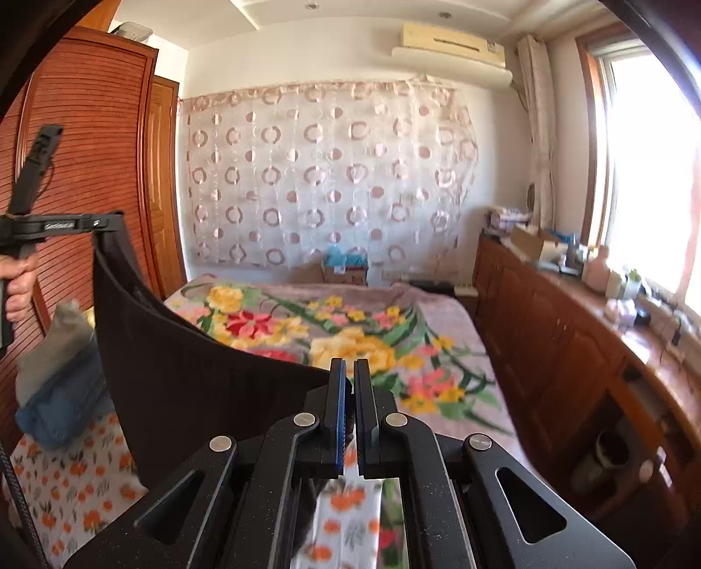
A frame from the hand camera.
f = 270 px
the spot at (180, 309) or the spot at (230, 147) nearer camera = The spot at (180, 309).
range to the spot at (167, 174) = 1.67m.
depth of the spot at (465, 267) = 1.99m.
